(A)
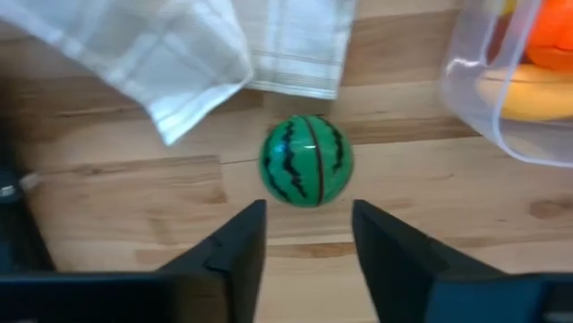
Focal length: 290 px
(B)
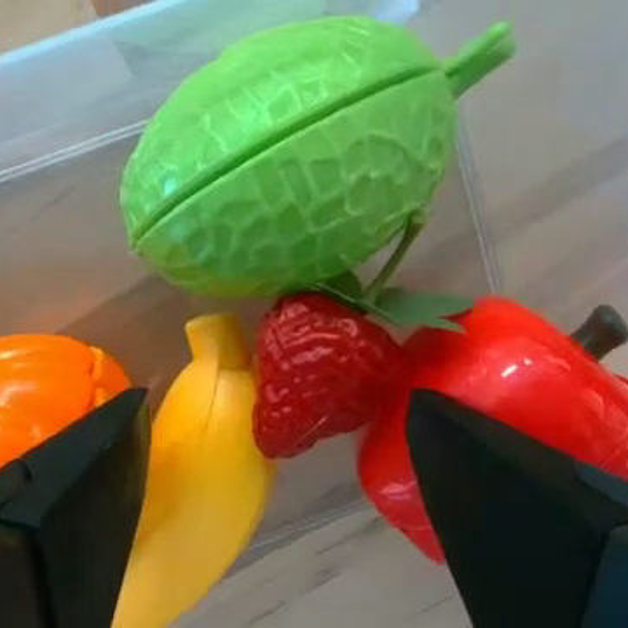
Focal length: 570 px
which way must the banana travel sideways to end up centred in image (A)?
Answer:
left
